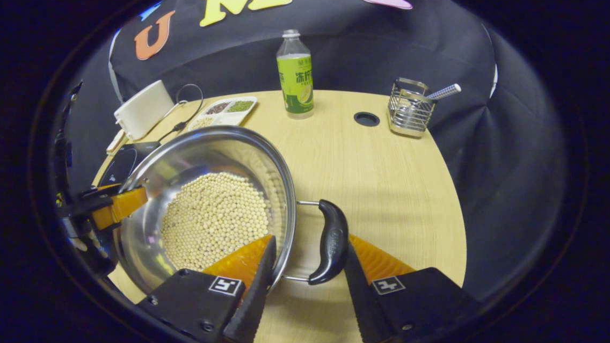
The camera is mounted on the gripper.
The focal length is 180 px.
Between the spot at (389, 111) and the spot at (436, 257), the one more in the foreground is the spot at (436, 257).
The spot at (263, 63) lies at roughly 46.4 cm from the camera.
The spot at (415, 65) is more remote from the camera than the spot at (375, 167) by 12.0 cm.
